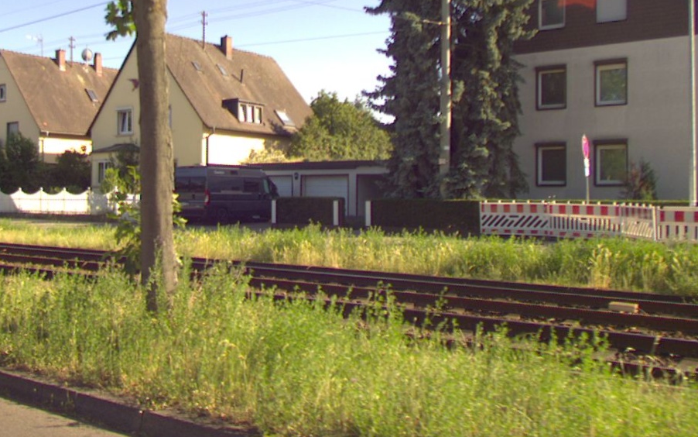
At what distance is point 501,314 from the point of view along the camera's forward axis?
10.3 metres

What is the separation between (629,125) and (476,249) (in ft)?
55.8

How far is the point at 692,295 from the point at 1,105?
4617cm

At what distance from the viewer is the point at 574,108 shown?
29.9m

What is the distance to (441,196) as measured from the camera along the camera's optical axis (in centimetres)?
2645

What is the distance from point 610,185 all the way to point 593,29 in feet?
17.9

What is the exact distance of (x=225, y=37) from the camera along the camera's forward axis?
4623 centimetres

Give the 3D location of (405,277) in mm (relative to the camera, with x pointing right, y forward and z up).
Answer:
(900, 13668, -970)

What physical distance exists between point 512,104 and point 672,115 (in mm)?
5419

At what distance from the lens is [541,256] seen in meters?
13.2

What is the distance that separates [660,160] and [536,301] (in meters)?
18.8

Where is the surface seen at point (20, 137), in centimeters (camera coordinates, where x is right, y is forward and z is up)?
(-2108, 4682, 503)

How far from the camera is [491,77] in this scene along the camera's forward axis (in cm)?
2728

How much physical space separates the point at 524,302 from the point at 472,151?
1513 cm

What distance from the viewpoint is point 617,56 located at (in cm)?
2907

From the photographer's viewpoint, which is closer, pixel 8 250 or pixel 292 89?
pixel 8 250

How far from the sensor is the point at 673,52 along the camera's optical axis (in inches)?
1113

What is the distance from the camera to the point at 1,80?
47860 mm

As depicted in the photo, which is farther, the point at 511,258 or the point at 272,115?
the point at 272,115

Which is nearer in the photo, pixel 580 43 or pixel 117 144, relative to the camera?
pixel 580 43

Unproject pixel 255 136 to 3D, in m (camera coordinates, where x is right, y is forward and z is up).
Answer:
(-5.21, 42.92, 4.41)

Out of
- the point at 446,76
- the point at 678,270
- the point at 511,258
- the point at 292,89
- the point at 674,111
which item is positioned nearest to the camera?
the point at 678,270

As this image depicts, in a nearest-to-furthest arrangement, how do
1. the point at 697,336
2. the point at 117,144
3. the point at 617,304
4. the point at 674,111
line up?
the point at 697,336 < the point at 617,304 < the point at 674,111 < the point at 117,144
